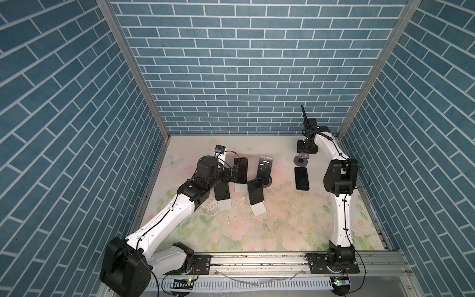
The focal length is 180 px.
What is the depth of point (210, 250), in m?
0.79
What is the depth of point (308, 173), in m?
1.04
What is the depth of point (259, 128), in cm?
124.6
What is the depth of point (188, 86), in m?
1.01
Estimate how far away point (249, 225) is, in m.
0.86
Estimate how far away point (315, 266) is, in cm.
74.4
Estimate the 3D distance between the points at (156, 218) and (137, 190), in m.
0.58
